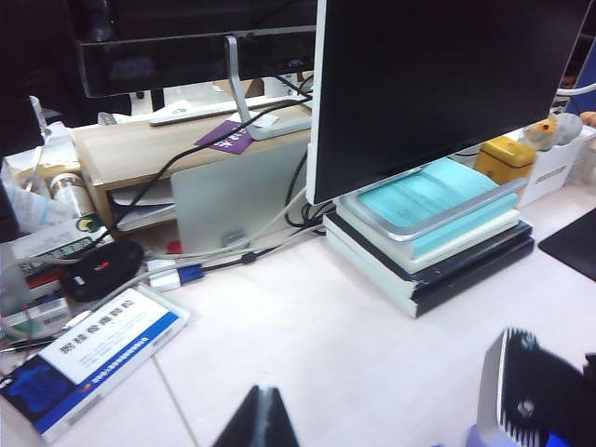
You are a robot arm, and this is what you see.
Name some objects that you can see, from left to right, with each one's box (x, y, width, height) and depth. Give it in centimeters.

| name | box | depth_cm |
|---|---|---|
| blue and white box | [0, 286, 189, 156] | 46.4 |
| black computer monitor | [0, 6, 43, 237] | 53.0 |
| clear plastic container | [49, 173, 45, 44] | 70.0 |
| black computer monitor | [67, 0, 250, 97] | 62.6 |
| wooden monitor stand | [73, 105, 237, 120] | 66.3 |
| purple card | [195, 120, 58, 35] | 71.1 |
| black computer monitor | [307, 0, 283, 203] | 48.6 |
| black hardcover book | [327, 213, 208, 104] | 61.2 |
| yellow box | [474, 136, 62, 48] | 76.3 |
| white storage box | [508, 126, 88, 82] | 84.2 |
| orange toy figurine | [519, 114, 39, 37] | 78.5 |
| black mouse pad | [538, 209, 58, 72] | 76.0 |

